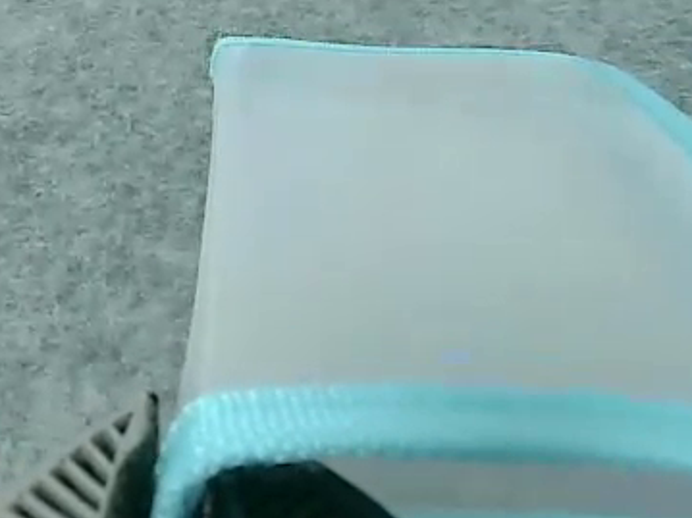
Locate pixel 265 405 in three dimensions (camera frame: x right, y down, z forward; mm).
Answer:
(-10, 18, 108)

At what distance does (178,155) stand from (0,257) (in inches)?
2.55

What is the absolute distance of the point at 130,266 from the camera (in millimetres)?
248

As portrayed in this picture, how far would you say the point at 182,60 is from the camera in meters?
0.31

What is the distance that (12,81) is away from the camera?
0.996 feet

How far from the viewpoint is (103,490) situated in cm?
10.1

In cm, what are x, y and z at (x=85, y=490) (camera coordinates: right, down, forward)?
(-3.1, 2.8, 10.1)

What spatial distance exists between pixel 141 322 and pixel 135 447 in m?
0.13

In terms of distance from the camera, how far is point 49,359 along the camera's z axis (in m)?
0.23

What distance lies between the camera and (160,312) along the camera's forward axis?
0.778ft

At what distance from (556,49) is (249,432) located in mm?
249

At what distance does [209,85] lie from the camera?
11.81 inches

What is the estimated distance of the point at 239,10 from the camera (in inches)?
13.11

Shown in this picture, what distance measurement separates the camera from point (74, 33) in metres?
0.32

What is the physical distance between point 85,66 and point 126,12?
35 mm

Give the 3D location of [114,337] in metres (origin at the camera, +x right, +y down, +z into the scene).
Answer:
(-0.063, 0.022, 0.232)
